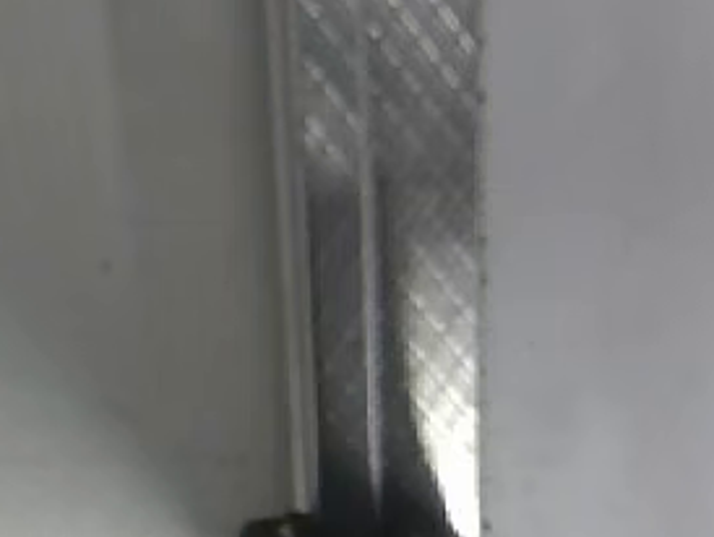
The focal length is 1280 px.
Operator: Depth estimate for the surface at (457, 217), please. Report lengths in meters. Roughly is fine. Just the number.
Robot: 0.11
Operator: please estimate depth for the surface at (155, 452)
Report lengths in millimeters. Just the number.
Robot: 119
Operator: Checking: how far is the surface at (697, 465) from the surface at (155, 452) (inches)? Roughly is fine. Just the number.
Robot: 2
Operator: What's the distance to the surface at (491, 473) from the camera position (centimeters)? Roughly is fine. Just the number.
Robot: 12
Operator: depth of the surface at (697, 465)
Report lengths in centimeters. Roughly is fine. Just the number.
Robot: 12
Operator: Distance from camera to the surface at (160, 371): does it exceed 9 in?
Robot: Nope.
